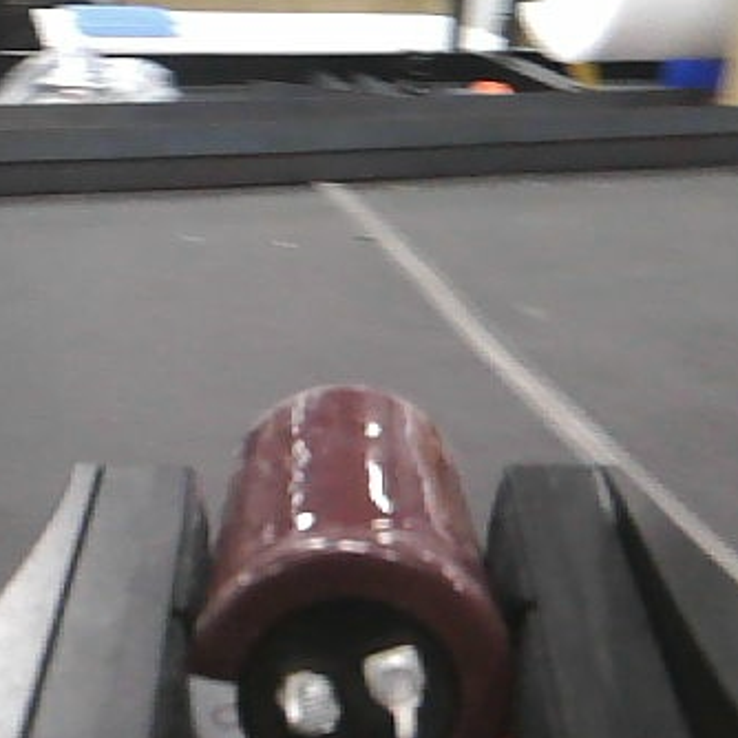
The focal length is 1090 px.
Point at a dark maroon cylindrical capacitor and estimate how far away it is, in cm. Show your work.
Position in the image: (343, 526)
Opposite edges: (204, 599), (496, 599)
Size in the image = 496 - 204 = 292 px
Physical size ~ 2.5 cm
Depth = focal length * physical size / size in the image = 1090 * 2.5 / 292 = 9.3 cm
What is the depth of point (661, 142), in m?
1.521
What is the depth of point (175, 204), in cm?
118.9
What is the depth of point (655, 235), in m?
1.152
